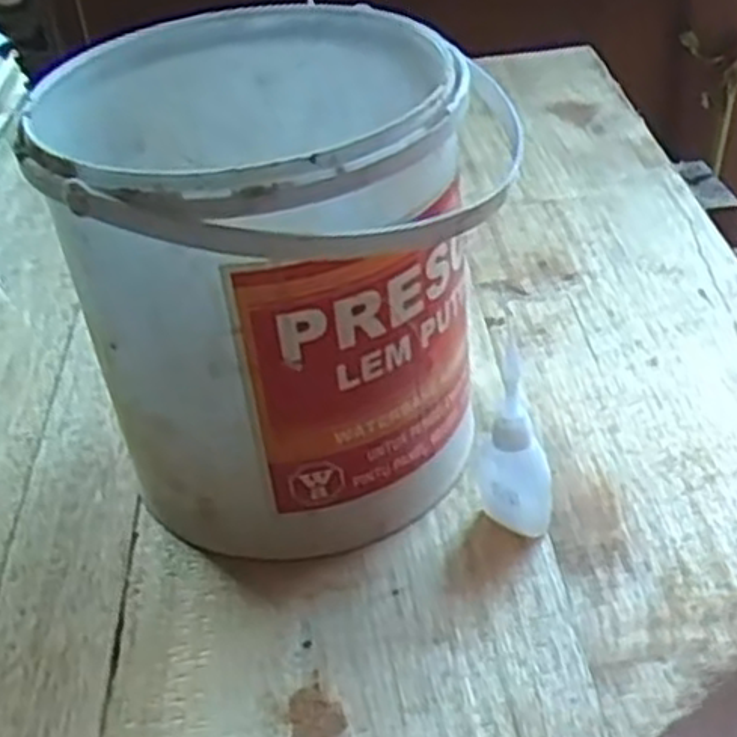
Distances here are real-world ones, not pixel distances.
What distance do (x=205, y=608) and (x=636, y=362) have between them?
0.862 feet

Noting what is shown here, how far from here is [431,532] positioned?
462mm

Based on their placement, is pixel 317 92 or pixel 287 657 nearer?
pixel 287 657

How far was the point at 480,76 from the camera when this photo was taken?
16.52 inches

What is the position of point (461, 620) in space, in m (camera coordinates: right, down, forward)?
(0.039, 0.105, 0.422)

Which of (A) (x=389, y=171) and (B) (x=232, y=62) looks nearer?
(A) (x=389, y=171)

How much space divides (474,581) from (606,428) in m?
0.12

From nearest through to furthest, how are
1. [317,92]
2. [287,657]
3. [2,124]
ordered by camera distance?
[287,657] → [317,92] → [2,124]

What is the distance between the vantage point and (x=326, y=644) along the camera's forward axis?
417 mm

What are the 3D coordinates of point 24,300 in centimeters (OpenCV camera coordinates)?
(-22.2, -4.4, 66.0)

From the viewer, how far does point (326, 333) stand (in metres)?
0.39

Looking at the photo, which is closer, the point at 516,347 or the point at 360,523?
the point at 360,523

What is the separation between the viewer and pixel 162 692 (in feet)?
1.34

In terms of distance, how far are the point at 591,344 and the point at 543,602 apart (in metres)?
0.19

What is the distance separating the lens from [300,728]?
1.271ft

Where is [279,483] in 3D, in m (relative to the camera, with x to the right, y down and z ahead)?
(-0.037, 0.048, 0.429)

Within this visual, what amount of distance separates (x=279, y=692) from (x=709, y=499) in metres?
0.21

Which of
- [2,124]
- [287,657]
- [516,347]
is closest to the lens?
[287,657]

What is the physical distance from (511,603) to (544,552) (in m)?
0.03

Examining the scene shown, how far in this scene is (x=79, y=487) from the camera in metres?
0.51

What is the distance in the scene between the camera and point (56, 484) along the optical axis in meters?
0.51

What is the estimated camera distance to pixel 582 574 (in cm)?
43.4

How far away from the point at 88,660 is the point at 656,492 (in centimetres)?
26.2
